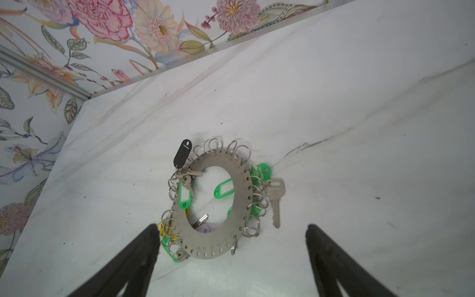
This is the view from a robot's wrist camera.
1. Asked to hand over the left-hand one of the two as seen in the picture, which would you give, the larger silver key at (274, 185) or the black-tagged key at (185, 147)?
The black-tagged key
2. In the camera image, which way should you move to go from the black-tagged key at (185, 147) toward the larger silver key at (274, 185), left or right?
Right
